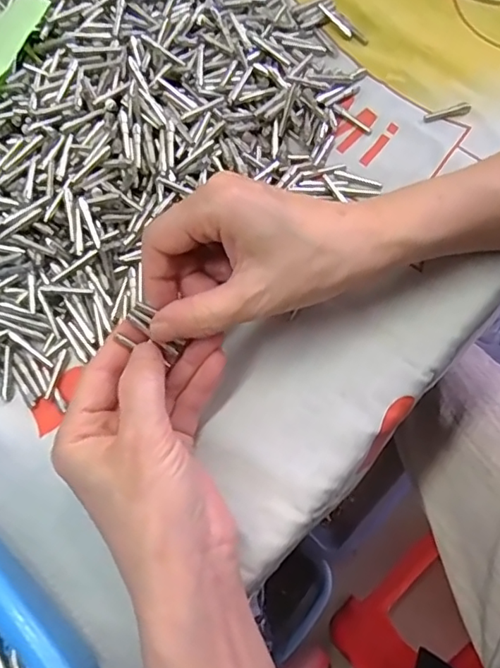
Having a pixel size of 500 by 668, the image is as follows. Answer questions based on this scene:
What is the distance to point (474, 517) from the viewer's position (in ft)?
1.549

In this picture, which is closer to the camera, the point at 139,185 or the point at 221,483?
the point at 221,483

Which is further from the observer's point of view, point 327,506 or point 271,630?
point 271,630

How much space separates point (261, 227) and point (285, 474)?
125 millimetres

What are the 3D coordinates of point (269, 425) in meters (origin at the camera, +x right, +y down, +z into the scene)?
(0.011, 0.047, 0.280)

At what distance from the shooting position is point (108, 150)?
313 millimetres

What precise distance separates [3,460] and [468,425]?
0.388m

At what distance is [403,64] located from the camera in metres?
0.334

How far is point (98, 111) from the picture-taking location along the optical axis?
31.8cm

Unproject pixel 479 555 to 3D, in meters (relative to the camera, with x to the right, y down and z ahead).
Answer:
(0.204, 0.197, 0.465)

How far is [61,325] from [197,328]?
0.101 m

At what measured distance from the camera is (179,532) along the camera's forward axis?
21.8 cm

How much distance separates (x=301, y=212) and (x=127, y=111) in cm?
14.4

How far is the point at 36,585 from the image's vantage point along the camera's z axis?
10.73 inches

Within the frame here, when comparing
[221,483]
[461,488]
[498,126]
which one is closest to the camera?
[221,483]

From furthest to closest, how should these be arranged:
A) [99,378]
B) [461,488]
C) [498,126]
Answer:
[461,488], [498,126], [99,378]

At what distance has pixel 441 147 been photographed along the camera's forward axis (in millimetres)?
314

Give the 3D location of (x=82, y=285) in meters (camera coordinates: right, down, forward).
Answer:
(-0.091, -0.027, 0.307)

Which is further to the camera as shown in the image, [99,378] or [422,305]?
[422,305]

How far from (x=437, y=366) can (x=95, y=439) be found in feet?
0.577

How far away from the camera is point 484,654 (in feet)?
1.461

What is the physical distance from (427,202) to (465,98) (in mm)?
126

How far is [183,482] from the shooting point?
0.223m
